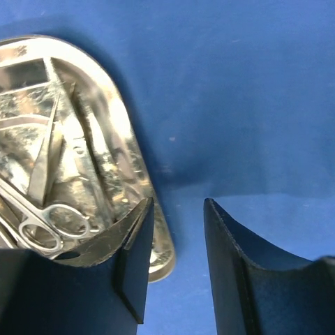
Quick one: depth of point column 83, row 226? Measure in inches.
The depth is 6.8in.

If I drew a straight line from point column 148, row 129 to point column 151, row 144, how long would it be? Measure in inches.
Estimated: 0.3in.

What's the distance from my viewpoint to point column 24, row 64? Measure in inches.
I'd say 4.9in.

Estimate the real-world distance between point column 231, row 18 and point column 21, row 184. Measure in inches.
Roughly 5.5in.

